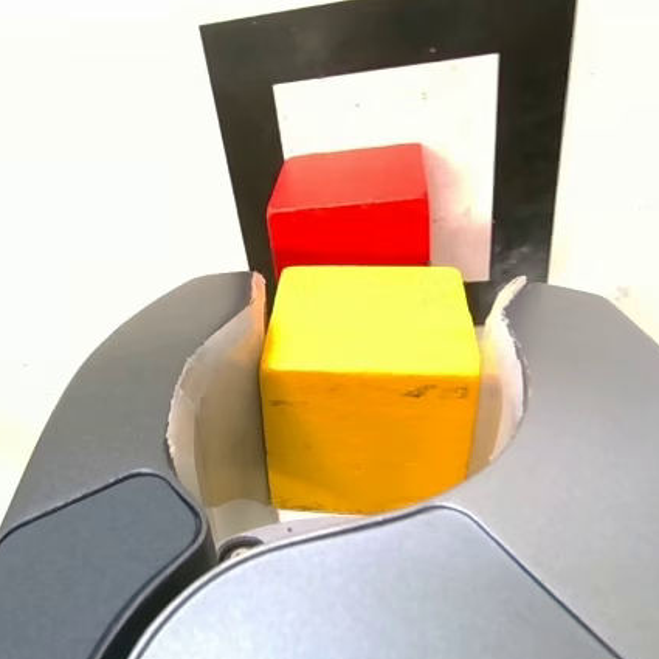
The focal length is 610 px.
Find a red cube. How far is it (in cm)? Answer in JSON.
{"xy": [341, 207], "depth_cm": 14.9}
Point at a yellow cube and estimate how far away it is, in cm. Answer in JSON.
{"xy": [369, 358], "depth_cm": 10.9}
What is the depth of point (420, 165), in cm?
16.1
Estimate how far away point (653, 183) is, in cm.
17.3
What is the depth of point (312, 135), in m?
0.180
